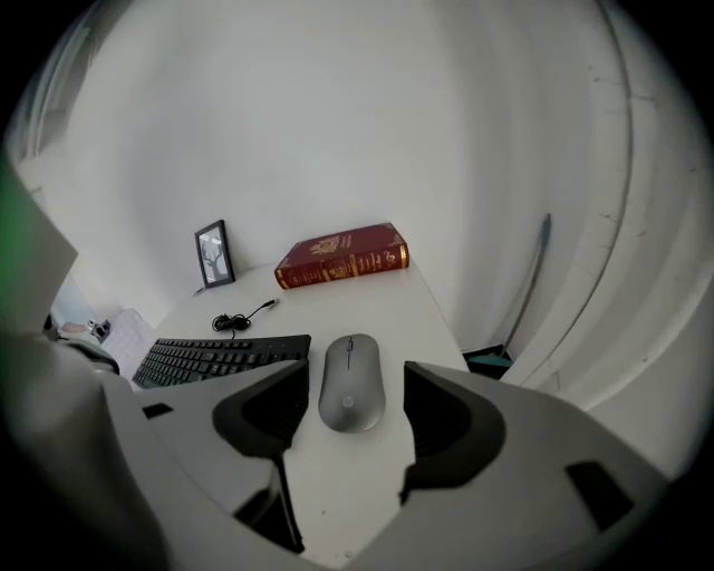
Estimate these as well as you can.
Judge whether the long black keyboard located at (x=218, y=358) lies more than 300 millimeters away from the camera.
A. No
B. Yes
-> A.
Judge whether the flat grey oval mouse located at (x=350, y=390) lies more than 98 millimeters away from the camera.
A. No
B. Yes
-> B.
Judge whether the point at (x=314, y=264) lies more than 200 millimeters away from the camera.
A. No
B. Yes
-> B.
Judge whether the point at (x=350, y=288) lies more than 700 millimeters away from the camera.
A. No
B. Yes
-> A.
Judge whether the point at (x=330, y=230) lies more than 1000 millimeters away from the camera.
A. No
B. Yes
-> A.
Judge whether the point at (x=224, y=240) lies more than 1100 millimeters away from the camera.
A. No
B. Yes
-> A.
